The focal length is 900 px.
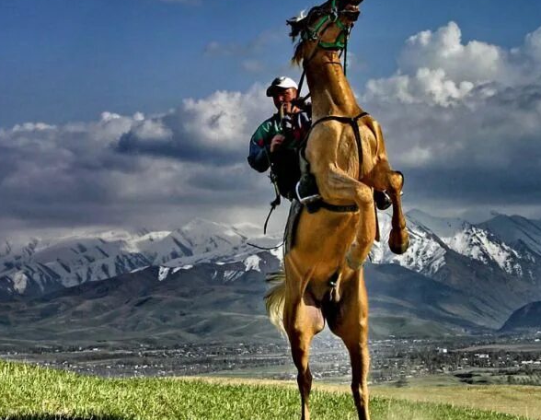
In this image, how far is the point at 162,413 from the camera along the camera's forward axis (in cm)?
1545

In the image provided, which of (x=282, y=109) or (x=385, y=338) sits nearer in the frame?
(x=282, y=109)

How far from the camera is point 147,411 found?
50.3ft

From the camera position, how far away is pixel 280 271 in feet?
42.5

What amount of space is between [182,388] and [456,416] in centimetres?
653

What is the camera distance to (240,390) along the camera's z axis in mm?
22252

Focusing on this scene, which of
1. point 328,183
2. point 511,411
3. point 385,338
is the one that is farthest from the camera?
point 511,411

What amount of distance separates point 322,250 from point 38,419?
4540 mm

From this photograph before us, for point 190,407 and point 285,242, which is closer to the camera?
point 285,242

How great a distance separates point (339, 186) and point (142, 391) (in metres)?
9.90

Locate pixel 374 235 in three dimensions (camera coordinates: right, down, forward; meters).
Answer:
(1.21, 0.30, 10.51)

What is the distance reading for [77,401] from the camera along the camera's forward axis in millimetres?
15390

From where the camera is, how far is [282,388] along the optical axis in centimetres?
2505

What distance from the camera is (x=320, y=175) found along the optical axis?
1076 centimetres

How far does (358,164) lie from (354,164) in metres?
0.05

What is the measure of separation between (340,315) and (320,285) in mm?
469

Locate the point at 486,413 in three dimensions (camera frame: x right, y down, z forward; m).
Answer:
(5.67, 5.33, 23.52)

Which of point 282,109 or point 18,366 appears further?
point 18,366

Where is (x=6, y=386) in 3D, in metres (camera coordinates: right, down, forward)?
(-4.71, 3.15, 16.15)

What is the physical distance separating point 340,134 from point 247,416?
6.87 meters

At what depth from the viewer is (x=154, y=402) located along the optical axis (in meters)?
16.8

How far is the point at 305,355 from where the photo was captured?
11738 millimetres

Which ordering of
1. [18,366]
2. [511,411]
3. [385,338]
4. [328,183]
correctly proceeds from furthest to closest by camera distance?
[511,411], [18,366], [385,338], [328,183]
